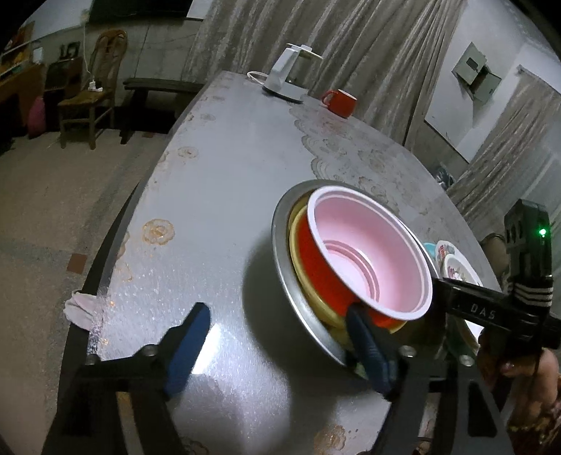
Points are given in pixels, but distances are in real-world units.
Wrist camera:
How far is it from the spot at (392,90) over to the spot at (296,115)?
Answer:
around 171.5cm
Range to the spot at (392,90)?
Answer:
around 153.9cm
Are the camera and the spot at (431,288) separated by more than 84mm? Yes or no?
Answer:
yes
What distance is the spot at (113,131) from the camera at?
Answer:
around 145.0cm
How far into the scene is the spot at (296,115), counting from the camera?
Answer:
around 49.5cm
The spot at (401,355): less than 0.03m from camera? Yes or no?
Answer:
no
